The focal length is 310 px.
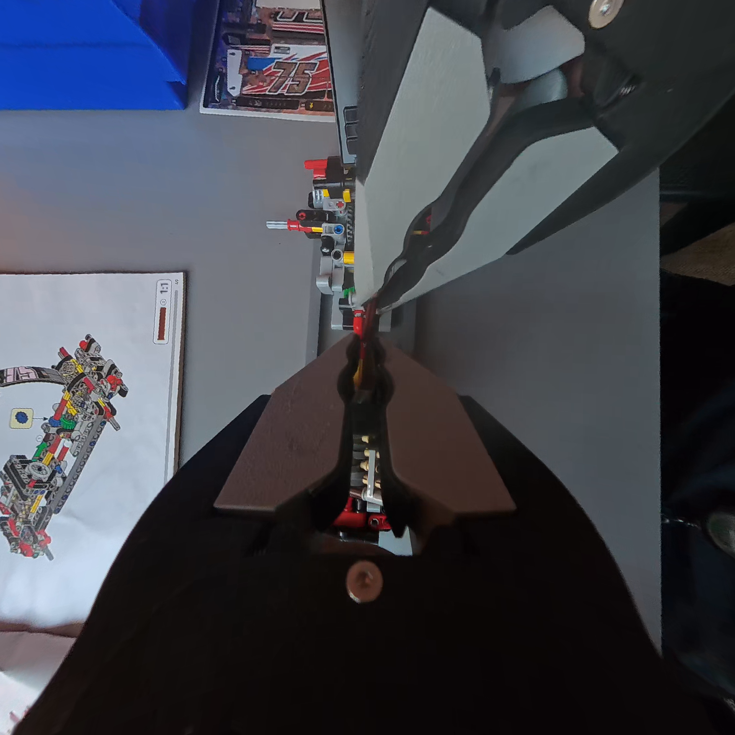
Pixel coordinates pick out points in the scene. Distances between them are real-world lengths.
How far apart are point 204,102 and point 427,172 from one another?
245 millimetres

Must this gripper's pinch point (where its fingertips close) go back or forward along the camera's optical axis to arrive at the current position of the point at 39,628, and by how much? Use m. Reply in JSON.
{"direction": "forward", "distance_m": 0.059}

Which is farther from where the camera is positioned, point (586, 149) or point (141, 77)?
point (141, 77)

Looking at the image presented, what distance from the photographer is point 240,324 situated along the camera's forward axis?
8.72 inches

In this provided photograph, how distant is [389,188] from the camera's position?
97 millimetres

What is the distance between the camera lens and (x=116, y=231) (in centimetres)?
23.2

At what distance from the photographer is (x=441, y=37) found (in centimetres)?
6.8

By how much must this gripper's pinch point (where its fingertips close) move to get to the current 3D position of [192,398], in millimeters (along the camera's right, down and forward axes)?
(-125, 37, 69)

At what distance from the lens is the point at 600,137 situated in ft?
0.265

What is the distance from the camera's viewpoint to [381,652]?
4.3cm

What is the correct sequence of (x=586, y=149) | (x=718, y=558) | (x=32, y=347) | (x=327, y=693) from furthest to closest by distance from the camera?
(x=32, y=347)
(x=718, y=558)
(x=586, y=149)
(x=327, y=693)

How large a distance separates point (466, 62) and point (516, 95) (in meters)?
0.034

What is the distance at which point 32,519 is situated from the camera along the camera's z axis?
0.712ft

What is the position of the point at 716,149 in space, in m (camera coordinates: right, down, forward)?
(0.261, -0.163, 0.230)

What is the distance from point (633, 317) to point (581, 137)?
174mm

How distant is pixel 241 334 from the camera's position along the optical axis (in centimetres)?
22.1

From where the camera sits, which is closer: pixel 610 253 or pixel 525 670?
pixel 525 670

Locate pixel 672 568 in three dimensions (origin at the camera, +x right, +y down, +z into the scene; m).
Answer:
(0.215, 0.141, 0.217)

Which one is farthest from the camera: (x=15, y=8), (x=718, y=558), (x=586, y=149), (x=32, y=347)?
(x=32, y=347)

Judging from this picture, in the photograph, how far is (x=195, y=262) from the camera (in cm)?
22.6

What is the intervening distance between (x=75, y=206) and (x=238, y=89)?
0.153 meters

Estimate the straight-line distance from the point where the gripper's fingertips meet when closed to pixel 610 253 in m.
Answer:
0.184

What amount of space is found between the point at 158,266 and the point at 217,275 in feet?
0.150

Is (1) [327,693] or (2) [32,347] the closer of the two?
(1) [327,693]

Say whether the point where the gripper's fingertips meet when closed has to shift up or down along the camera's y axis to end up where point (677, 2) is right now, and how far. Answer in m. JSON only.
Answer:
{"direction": "up", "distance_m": 0.055}

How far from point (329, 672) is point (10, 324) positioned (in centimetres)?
32.9

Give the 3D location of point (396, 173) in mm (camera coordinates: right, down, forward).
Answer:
(9, -58, 93)
